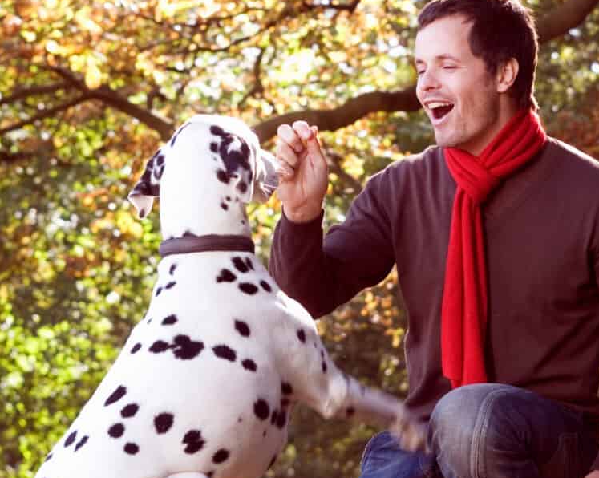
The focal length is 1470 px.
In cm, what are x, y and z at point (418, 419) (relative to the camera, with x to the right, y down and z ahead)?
(39, 59, 478)

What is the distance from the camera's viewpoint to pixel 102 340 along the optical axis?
18.2 metres

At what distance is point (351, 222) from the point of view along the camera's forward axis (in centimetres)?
542

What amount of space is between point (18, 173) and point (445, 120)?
40.5 ft

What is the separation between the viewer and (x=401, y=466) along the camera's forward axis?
5.12 metres

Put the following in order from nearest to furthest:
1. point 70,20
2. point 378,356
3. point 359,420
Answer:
point 359,420 → point 70,20 → point 378,356

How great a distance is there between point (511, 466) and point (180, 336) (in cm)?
111

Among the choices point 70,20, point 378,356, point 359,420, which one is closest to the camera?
point 359,420

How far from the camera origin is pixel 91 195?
483 inches

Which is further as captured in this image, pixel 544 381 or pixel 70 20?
pixel 70 20

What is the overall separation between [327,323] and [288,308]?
843 cm

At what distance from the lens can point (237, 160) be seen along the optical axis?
15.2 feet

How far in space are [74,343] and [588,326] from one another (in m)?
14.0

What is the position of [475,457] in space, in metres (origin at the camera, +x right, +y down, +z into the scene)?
(0.55, 0.68, 4.56)

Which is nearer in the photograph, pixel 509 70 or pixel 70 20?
pixel 509 70

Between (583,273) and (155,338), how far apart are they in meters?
1.45

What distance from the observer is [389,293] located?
12.2 m

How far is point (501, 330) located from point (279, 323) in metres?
0.86

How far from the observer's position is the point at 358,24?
1167 cm

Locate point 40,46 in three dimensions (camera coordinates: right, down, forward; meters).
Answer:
(-1.81, -1.34, 10.31)

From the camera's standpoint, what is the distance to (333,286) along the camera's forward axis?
5.25 meters

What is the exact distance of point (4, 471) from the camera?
718 inches

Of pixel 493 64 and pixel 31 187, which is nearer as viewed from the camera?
pixel 493 64
